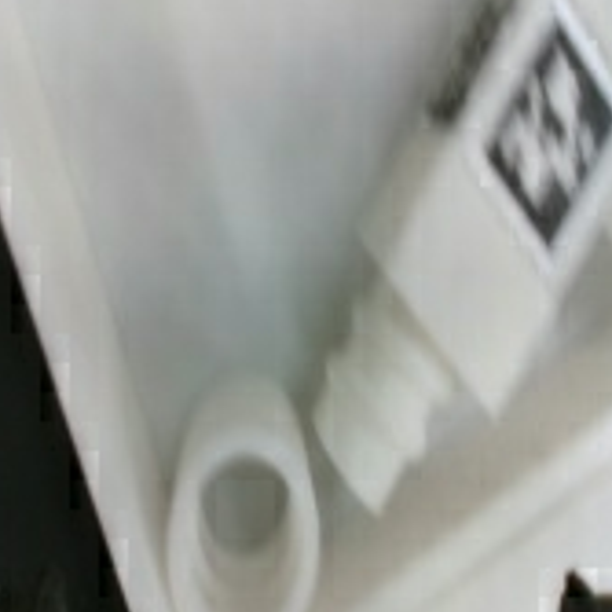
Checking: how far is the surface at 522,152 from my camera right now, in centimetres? 12.2cm
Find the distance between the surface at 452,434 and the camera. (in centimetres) 15.2cm
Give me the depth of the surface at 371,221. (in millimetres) 139mm
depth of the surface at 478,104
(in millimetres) 118mm
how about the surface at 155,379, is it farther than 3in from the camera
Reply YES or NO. YES
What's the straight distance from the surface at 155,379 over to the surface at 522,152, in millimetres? 88mm
